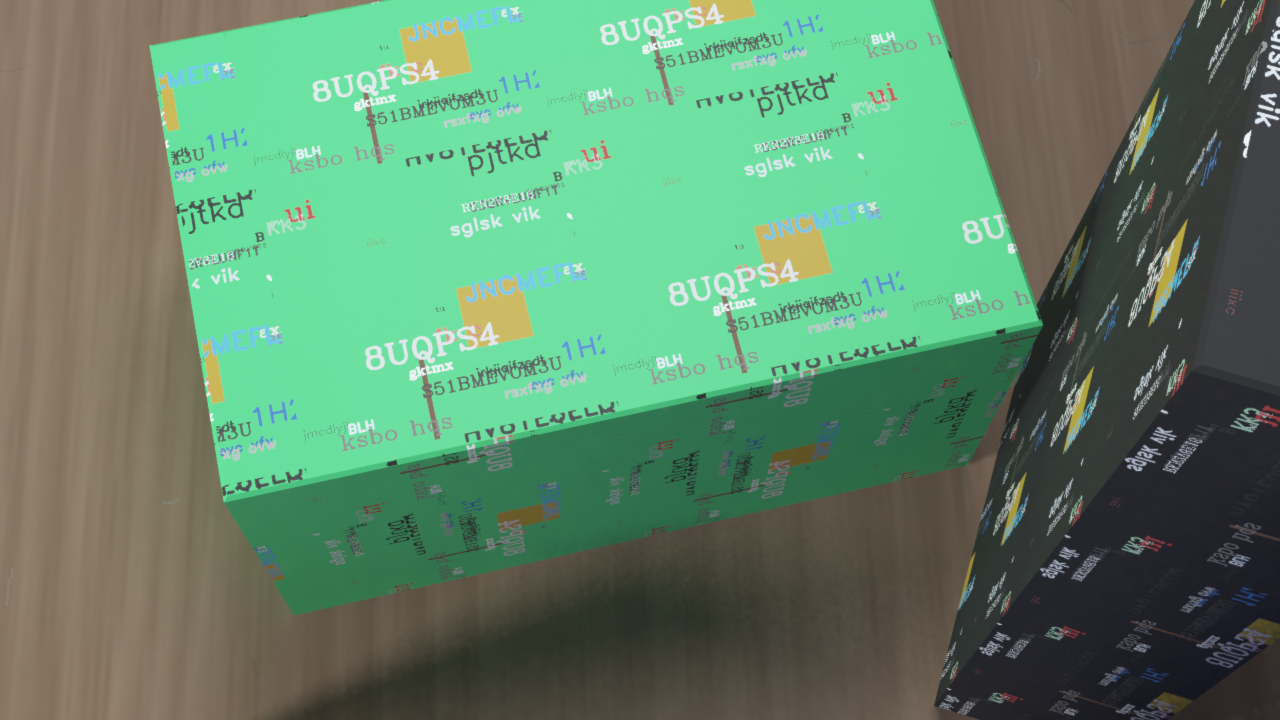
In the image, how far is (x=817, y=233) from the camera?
0.359 meters

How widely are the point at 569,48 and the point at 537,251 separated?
0.144 ft

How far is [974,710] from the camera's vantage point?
401 mm

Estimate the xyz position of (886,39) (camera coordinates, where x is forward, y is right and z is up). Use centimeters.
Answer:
(37.5, 4.8, 6.3)

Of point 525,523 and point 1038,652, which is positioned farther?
point 525,523

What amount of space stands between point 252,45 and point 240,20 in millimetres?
102

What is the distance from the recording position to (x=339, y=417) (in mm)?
344

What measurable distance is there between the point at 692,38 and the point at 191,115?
9.8 centimetres

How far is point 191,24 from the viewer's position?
0.469m

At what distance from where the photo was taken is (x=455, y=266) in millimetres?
355

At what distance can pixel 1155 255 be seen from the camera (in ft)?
0.923

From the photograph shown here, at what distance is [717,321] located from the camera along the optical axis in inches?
13.85

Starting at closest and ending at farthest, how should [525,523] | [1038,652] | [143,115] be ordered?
[1038,652] → [525,523] → [143,115]

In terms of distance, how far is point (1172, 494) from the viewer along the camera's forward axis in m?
0.263

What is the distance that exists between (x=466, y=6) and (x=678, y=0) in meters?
0.042

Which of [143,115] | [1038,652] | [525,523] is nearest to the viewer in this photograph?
[1038,652]

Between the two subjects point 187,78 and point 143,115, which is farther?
point 143,115

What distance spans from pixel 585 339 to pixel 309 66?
0.078m

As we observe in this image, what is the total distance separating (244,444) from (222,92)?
0.072 meters

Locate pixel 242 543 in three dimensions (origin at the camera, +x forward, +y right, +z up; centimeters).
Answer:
(42.0, -8.7, -4.0)

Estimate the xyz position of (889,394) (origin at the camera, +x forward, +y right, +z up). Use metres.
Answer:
(0.370, 0.048, -0.007)

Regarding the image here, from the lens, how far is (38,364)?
0.435 metres
